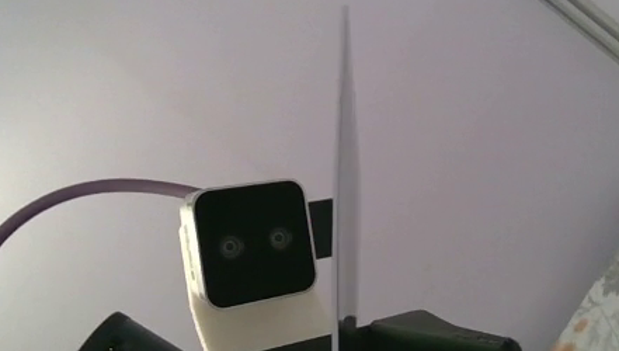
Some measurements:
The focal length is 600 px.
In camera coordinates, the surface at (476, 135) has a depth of 82.2 cm.
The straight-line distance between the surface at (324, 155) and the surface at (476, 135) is 21.2 cm.
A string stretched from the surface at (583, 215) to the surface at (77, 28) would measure 72.0 cm.
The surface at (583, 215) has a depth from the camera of 83.1 cm.
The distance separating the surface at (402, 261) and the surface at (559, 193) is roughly 24.5 cm.
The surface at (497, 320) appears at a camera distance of 81.0 cm.
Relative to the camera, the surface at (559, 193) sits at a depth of 82.9 cm.
